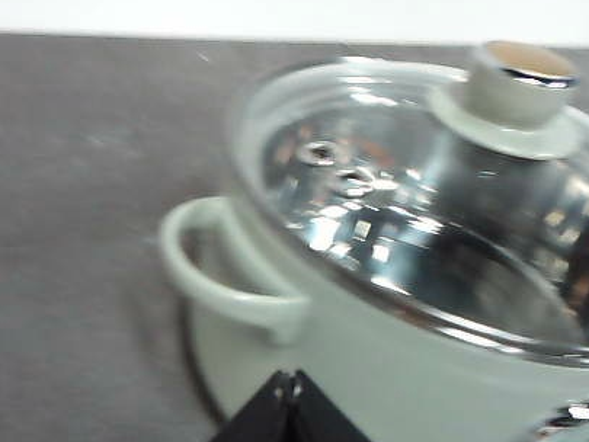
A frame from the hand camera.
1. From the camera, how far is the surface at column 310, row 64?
37.0 centimeters.
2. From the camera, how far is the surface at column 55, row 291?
39.6 centimeters.
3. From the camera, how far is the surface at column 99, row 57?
68.4 centimeters.
